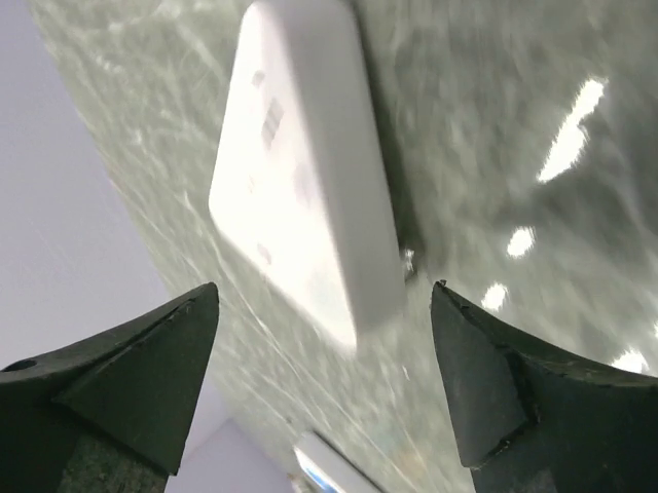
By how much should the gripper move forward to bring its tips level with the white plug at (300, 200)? 0.027 meters
